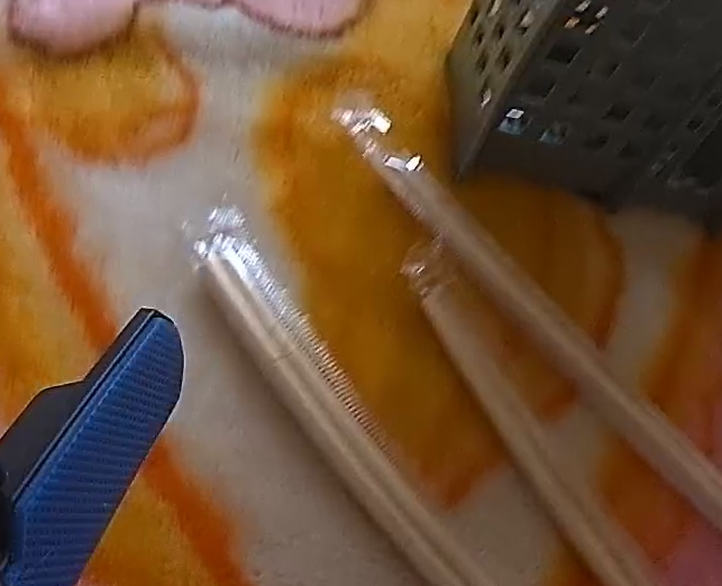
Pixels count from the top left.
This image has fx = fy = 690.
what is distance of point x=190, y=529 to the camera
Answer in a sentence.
Point x=190, y=529 appears at a camera distance of 0.142 meters.
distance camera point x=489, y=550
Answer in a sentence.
From the lens, point x=489, y=550 is about 0.159 meters away.
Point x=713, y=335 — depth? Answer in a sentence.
The scene depth at point x=713, y=335 is 0.216 meters.
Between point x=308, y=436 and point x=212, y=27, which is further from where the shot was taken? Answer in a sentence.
Ranking point x=212, y=27 and point x=308, y=436 by depth, the farther comes out as point x=212, y=27.
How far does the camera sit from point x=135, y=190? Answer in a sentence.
Seen from the camera, point x=135, y=190 lies at a depth of 0.178 meters.
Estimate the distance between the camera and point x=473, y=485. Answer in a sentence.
The distance from the camera to point x=473, y=485 comes out to 0.167 meters.
